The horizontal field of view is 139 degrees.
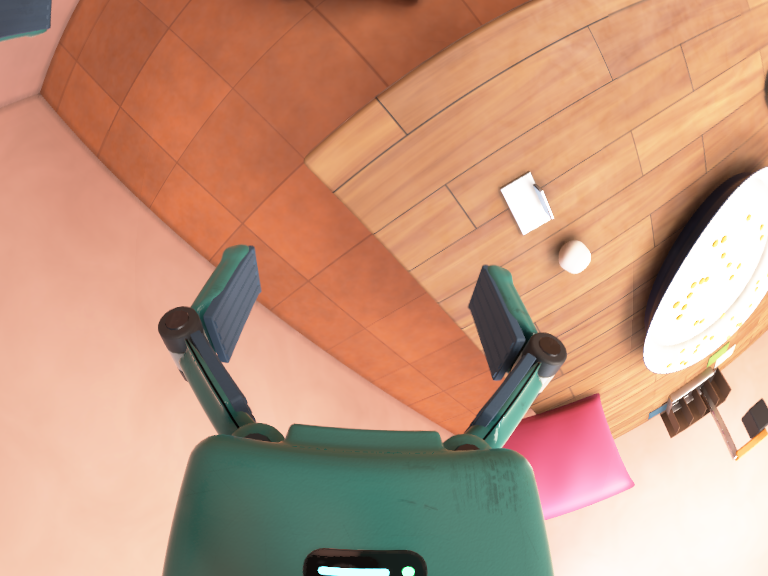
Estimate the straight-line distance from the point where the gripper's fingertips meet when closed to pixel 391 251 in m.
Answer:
0.365

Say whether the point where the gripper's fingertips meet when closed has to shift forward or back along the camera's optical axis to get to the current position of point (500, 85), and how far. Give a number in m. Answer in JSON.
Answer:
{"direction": "forward", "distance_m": 0.198}

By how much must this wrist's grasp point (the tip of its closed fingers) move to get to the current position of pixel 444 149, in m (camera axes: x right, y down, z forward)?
(0.088, -0.181, 0.258)

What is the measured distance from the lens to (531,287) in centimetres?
54.6

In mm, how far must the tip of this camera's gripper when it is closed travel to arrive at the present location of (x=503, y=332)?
61

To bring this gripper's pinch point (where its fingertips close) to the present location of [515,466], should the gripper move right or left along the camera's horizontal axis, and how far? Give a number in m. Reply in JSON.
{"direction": "right", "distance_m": 0.033}

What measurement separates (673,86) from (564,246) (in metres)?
0.362

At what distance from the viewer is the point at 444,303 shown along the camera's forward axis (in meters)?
0.567

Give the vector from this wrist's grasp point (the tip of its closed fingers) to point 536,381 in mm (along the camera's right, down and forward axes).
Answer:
(57, 36, -44)

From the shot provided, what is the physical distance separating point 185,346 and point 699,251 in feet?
2.943

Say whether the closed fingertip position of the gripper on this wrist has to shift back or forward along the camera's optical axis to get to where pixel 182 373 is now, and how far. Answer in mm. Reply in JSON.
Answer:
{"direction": "back", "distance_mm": 44}

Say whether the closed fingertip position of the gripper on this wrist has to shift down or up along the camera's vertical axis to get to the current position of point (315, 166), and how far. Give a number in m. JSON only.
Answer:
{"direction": "up", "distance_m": 0.161}

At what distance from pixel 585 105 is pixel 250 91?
104.0 centimetres

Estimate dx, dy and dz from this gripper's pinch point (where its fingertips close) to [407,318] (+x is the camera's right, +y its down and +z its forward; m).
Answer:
(0.126, 0.159, 1.456)

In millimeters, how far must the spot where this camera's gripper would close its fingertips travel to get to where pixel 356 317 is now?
1461

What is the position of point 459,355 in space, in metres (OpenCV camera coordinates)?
(0.441, 0.394, 1.791)

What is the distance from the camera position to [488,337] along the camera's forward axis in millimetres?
120

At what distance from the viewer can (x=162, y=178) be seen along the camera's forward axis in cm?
107.4

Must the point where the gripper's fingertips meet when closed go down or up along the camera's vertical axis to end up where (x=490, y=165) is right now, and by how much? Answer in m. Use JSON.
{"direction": "up", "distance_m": 0.167}

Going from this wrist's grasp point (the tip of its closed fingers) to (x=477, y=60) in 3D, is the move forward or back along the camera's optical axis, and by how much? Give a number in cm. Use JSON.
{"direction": "forward", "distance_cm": 17.9}
